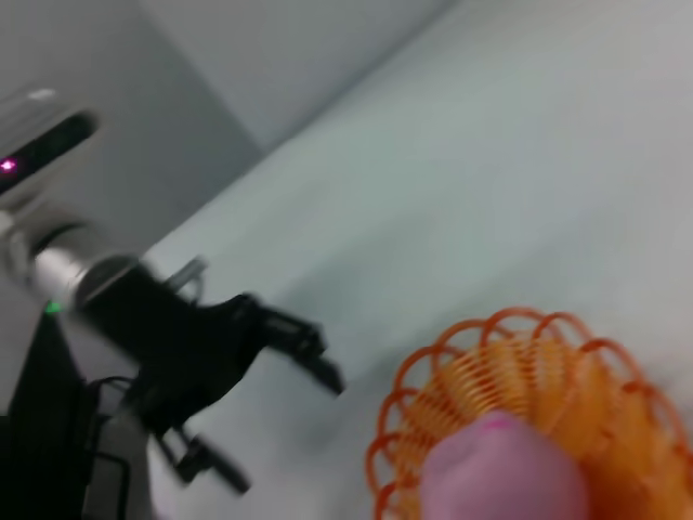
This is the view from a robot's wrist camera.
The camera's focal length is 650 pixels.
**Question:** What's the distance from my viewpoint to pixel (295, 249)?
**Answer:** 61.5cm

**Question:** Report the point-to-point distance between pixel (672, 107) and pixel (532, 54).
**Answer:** 21.4cm

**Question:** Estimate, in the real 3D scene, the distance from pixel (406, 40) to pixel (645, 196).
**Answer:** 51.2cm

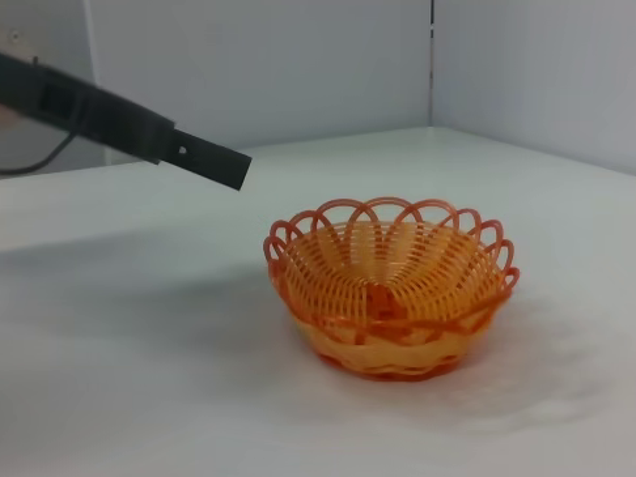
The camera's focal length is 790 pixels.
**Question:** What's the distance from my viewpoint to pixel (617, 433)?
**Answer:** 32.9cm

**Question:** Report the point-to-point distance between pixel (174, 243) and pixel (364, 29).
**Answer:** 47.6cm

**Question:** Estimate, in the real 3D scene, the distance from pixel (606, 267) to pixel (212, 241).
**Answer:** 28.1cm

